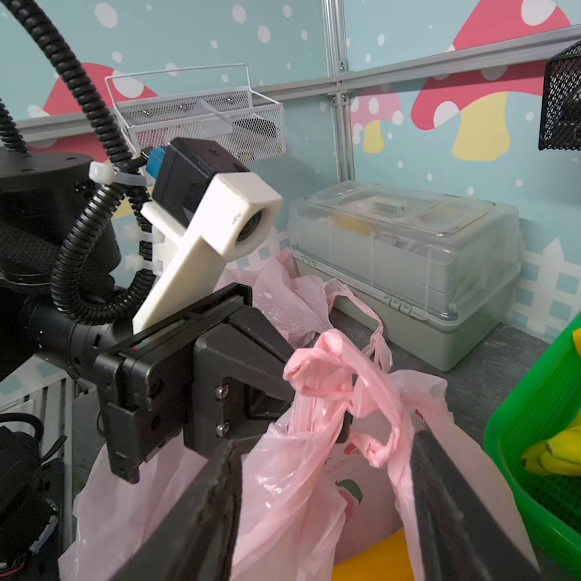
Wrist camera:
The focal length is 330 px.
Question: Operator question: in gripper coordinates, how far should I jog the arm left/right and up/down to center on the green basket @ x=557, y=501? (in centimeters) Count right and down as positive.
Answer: (25.7, 27.4)

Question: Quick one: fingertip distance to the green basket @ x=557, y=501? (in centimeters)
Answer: 40.7

